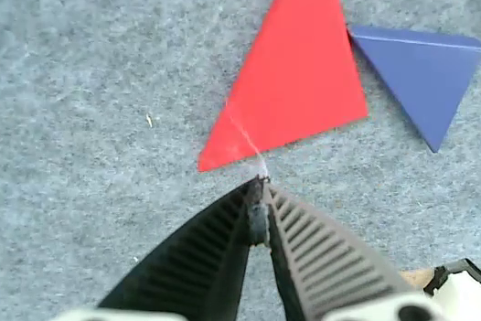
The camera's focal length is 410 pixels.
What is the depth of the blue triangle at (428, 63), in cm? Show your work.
Actual size ≈ 3.1 cm
Edges: (390, 92), (465, 37)
Size in the image = sqrt((465 - 390)^2 + (92 - 37)^2) = 93 px
Distance from the camera = focal length * actual size / size in the image = 410 * 3.1 / 93 = 13.7 cm
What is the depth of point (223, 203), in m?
0.115
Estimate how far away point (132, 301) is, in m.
0.081
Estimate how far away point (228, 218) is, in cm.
11.0
